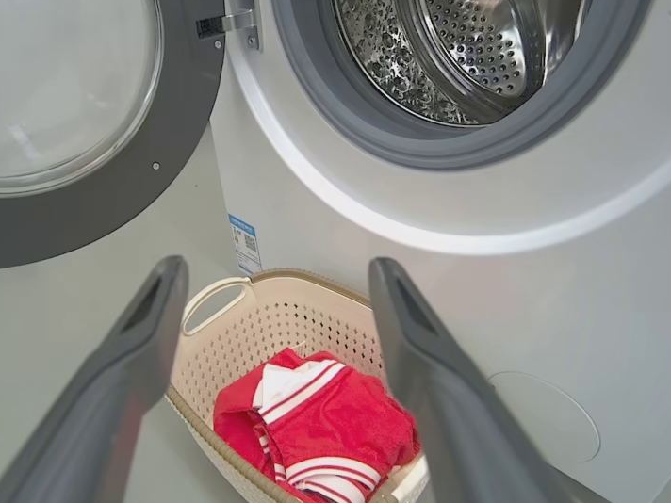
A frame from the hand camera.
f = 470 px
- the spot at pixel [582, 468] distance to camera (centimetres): 49
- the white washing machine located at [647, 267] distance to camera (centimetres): 36
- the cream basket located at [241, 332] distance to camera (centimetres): 57
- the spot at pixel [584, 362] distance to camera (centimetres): 43
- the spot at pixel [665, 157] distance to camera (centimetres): 33
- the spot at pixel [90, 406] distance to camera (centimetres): 7
